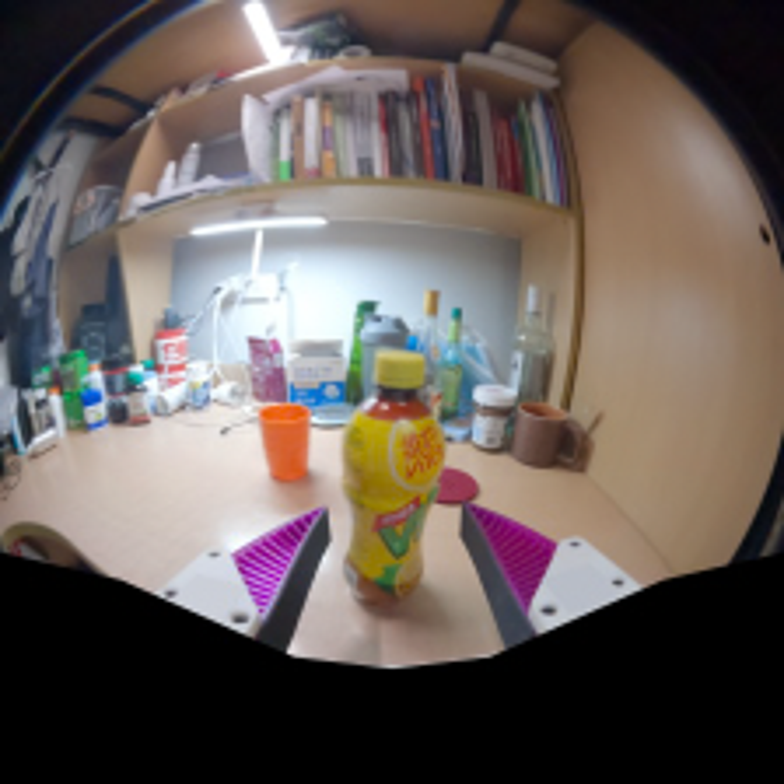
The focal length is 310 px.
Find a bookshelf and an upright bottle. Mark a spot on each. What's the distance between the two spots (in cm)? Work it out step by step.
Bookshelf: pixel (386, 141), depth ~ 43.1 cm
Upright bottle: pixel (393, 474), depth ~ 17.0 cm
Offset in the image plane ~ 51.6 cm
Depth offset = 43.1 - 17.0 = 26.1 cm
Straight-line distance = sqrt(offset in the image plane**2 + depth offset**2) = sqrt(51.6**2 + 26.1**2) = 57.8 cm
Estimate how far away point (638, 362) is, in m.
0.339
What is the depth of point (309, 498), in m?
0.367
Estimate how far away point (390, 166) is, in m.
0.450
